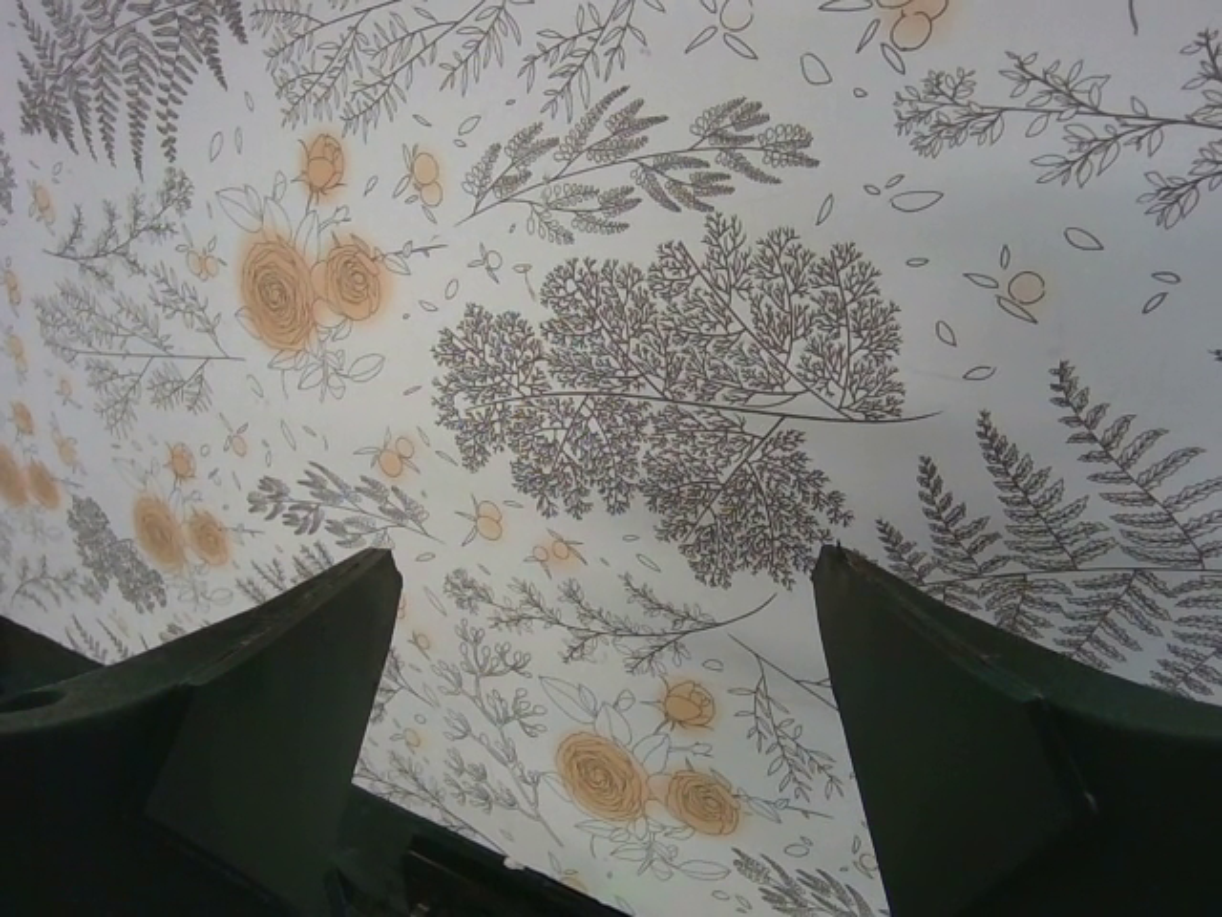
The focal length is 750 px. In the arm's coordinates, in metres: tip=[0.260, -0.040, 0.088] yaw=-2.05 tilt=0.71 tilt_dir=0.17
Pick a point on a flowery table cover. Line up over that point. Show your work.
Flowery table cover: at (600, 306)
Where the gripper would land: (735, 456)
Error right in the image: about -0.044 m
Error up in the image: about 0.040 m
Image right, in the arm's axes = (cos(yaw), sin(yaw)) = (cos(-2.05), sin(-2.05)) = (-0.461, -0.887)
Image up, in the arm's axes = (-sin(yaw), cos(yaw)) = (0.887, -0.461)
Move = error right * image right + error up * image up = -0.044 * (-0.461, -0.887) + 0.040 * (0.887, -0.461) = (0.056, 0.021) m
Target = tip + move = (0.260, -0.040) + (0.056, 0.021) = (0.316, -0.019) m
Distance to move = sqrt(0.056^2 + 0.021^2) = 0.060 m
Lined up before the move (within 0.02 m)? 0.060 >= 0.02, so no
